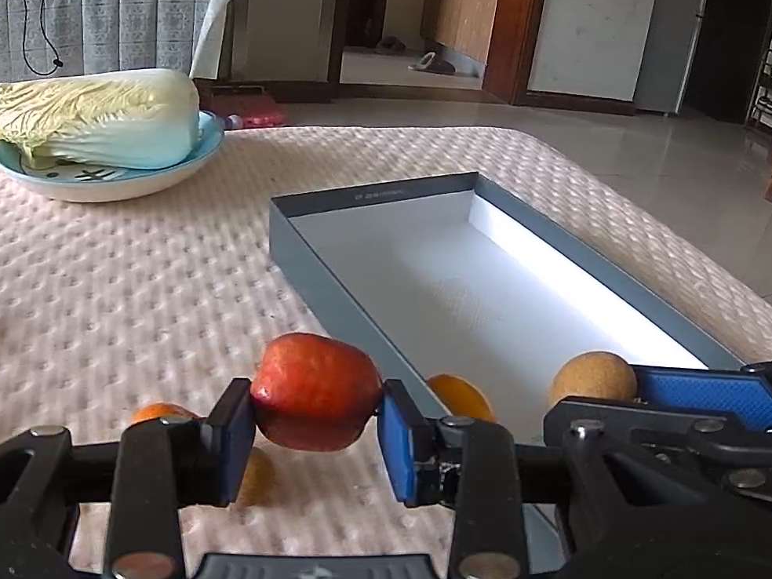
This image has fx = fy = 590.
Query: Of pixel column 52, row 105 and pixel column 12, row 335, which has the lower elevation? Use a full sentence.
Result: The one that's lower is pixel column 12, row 335.
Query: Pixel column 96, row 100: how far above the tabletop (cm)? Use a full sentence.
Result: Measured up from the tabletop, pixel column 96, row 100 is at 6.9 cm.
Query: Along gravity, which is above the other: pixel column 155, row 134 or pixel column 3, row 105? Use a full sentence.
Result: Of pixel column 155, row 134 and pixel column 3, row 105, pixel column 3, row 105 is higher.
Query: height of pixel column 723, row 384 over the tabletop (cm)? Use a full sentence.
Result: Pixel column 723, row 384 is 11.8 cm above the tabletop.
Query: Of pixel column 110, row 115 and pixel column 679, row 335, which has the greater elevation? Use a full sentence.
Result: The one that's higher is pixel column 110, row 115.
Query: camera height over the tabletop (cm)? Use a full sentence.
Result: The lens's height over the tabletop is 20.6 cm.
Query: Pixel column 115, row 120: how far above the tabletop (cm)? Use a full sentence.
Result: Pixel column 115, row 120 is 5.5 cm above the tabletop.
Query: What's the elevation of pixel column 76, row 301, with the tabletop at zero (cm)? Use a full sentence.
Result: Measured up from the tabletop, pixel column 76, row 301 is at 0.0 cm.
